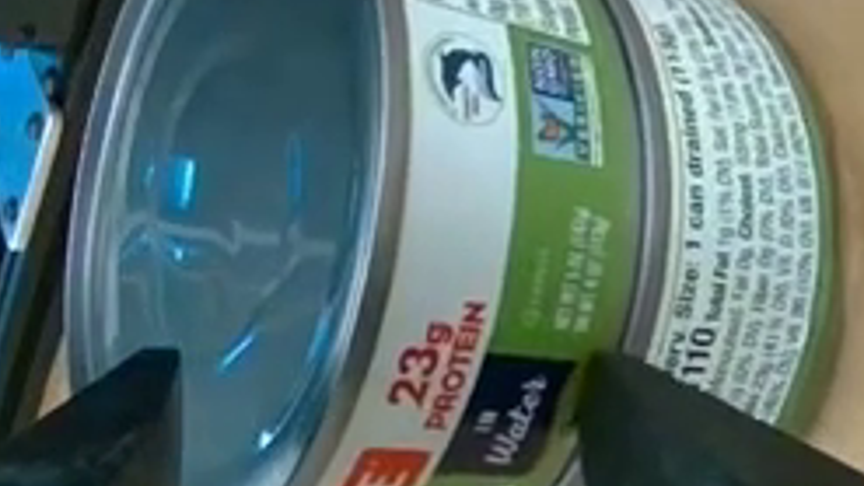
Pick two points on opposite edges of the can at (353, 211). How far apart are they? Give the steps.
Actual size ~ 10.2 cm
Edge pixels: (71, 211), (834, 211)
Size in pixels = 834 - 71 = 763 px
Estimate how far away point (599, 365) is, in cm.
10.3
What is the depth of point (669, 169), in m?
0.121
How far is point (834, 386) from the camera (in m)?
0.134
